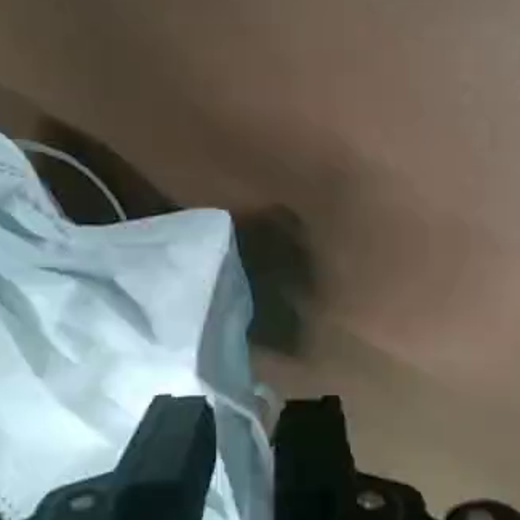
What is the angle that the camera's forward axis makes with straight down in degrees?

39

